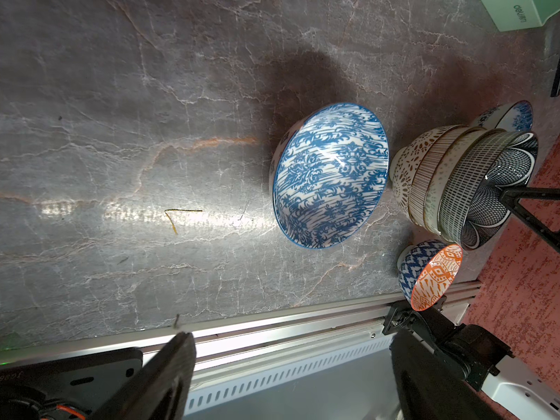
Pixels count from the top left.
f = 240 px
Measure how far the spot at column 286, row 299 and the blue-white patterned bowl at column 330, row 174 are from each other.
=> 0.164 meters.
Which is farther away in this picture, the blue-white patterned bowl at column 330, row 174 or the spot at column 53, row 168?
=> The blue-white patterned bowl at column 330, row 174.
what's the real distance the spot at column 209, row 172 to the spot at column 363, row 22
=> 0.189 meters.
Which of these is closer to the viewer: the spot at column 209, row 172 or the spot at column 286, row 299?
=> The spot at column 209, row 172.
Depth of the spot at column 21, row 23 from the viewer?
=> 0.132 meters.
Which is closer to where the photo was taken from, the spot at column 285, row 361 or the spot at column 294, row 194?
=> The spot at column 294, row 194.
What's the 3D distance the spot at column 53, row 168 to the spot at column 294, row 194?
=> 0.178 meters.
